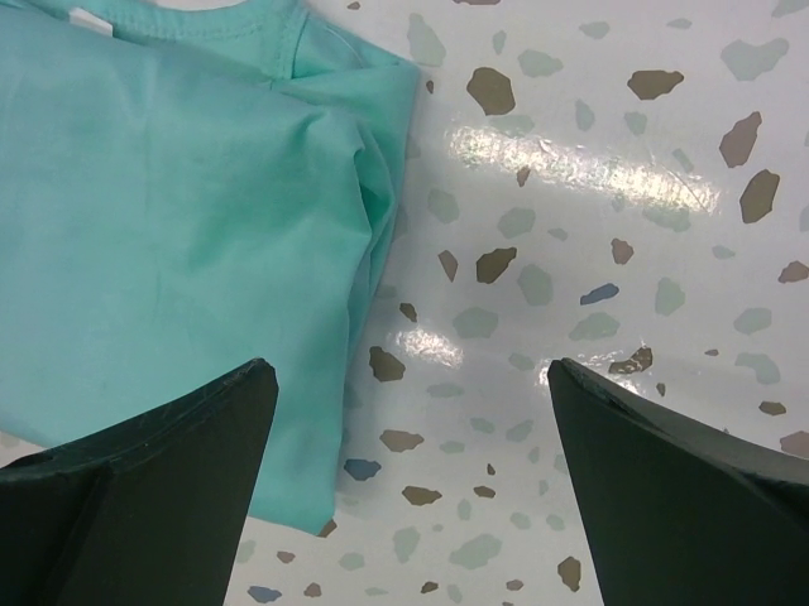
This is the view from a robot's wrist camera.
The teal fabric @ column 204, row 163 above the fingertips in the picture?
Yes.
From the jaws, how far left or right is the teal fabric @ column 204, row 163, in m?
0.078 metres left to line up with the teal fabric @ column 204, row 163.
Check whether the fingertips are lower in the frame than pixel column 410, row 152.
Yes.
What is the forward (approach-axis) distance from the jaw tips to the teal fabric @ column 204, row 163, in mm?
That'd be 81 millimetres.
